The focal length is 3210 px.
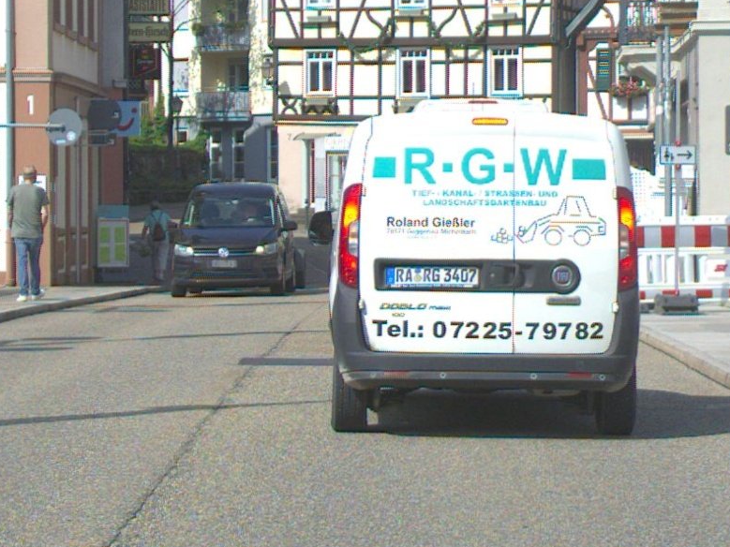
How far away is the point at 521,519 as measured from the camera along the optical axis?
45.8ft

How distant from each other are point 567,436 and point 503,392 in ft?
1.67

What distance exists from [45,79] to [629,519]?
39.6 m

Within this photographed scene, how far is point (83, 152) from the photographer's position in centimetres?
5321

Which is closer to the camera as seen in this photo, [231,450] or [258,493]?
[258,493]

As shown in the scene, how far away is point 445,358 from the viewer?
700 inches

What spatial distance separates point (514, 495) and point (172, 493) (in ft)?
5.26

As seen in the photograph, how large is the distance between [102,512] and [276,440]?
3.92 m

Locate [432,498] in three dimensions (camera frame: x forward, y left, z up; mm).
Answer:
(14844, -312, -1031)

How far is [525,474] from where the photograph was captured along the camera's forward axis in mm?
15998

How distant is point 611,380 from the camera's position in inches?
698

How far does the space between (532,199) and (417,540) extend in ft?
16.4

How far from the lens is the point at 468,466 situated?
16410 millimetres

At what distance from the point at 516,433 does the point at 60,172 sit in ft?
114

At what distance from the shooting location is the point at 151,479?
15714 millimetres

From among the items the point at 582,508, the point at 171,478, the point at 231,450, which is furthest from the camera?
the point at 231,450

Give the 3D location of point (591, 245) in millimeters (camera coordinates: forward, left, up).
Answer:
(17783, -1254, 154)

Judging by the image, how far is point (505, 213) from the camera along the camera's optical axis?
17799mm

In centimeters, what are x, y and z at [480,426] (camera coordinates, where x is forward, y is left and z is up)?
(1921, -69, -91)

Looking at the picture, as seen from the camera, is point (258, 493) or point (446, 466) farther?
point (446, 466)

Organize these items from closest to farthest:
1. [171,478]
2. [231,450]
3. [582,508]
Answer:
[582,508], [171,478], [231,450]

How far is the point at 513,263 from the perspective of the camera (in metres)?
17.7
